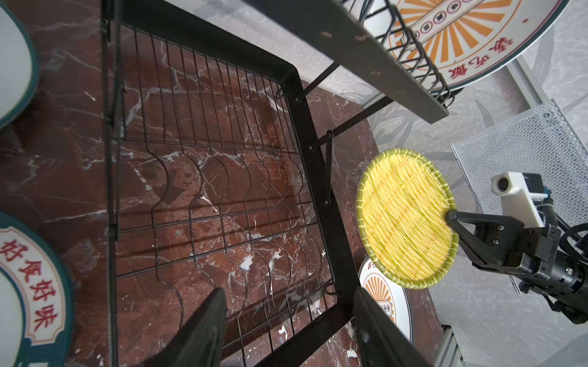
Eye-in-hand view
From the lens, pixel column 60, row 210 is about 18.6 centimeters away.
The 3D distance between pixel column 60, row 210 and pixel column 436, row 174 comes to 44.5 centimeters.
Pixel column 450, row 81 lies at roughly 20.4 centimeters from the camera.
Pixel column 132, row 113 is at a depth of 25.0 centimeters.
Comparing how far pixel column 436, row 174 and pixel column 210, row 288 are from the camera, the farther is pixel column 436, row 174.
